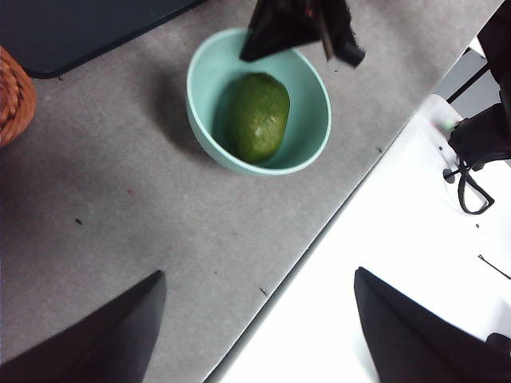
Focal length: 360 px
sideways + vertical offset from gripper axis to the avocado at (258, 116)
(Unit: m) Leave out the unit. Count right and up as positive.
[-0.004, 0.023]
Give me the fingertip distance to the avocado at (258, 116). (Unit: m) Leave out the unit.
0.206
